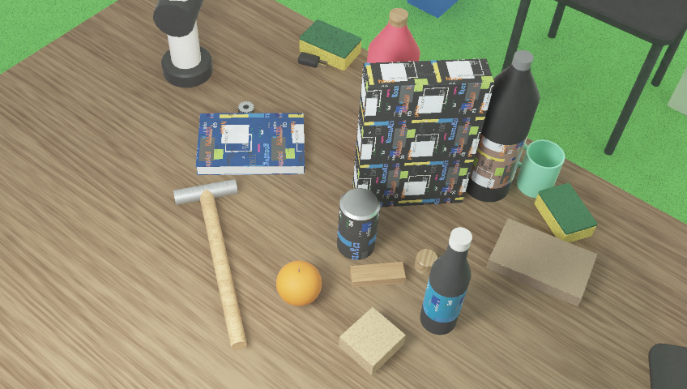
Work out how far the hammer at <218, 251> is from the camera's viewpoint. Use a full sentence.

The z-distance from the camera to the hammer at <218, 251> is 1.32 meters.

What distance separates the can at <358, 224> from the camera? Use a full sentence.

From where the picture was taken, the can at <358, 224> is about 1.27 meters away.

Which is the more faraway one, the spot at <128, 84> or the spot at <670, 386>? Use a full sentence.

Between the spot at <128, 84> and the spot at <670, 386>, the more distant from the lens is the spot at <128, 84>.

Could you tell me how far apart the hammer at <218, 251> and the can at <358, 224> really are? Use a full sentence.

The segment joining the hammer at <218, 251> and the can at <358, 224> has a length of 0.24 meters.

